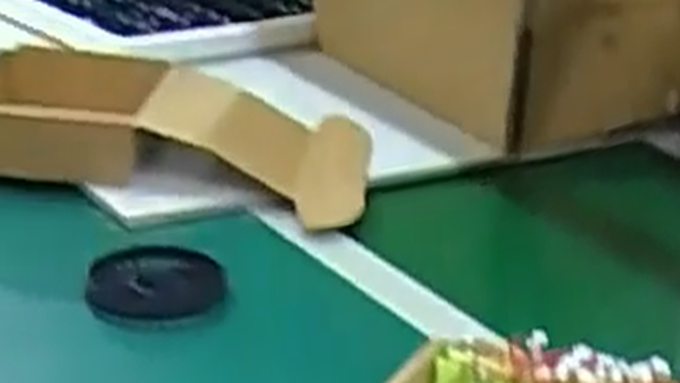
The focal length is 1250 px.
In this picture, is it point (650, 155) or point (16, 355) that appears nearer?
point (16, 355)

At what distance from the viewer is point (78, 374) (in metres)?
0.78

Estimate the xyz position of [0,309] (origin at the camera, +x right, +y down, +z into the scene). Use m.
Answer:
(-0.201, 0.070, 0.781)

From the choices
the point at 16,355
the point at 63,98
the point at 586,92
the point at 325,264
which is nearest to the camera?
the point at 16,355

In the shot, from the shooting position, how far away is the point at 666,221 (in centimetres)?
117.1

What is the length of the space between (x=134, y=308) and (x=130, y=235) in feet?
0.37

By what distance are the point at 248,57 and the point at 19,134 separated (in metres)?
0.37

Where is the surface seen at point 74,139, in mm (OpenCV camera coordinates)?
(-190, -38, 929)

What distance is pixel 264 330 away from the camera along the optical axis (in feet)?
2.67

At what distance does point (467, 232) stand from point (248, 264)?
8.93 inches

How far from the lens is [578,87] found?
3.635ft

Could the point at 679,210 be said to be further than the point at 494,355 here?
Yes

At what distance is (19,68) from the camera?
3.312ft

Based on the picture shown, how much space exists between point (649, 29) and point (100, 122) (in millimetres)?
477

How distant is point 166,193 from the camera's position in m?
0.93

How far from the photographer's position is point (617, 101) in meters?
1.14

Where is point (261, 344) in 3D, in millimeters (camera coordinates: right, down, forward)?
(-49, 96, 810)

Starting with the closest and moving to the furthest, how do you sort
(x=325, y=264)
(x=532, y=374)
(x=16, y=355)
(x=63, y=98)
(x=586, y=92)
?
1. (x=532, y=374)
2. (x=16, y=355)
3. (x=325, y=264)
4. (x=63, y=98)
5. (x=586, y=92)

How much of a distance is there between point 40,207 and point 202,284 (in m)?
0.17

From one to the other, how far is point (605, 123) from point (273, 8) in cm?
42.8

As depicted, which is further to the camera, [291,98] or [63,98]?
[291,98]

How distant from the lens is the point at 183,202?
3.004ft

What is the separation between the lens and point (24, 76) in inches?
39.49
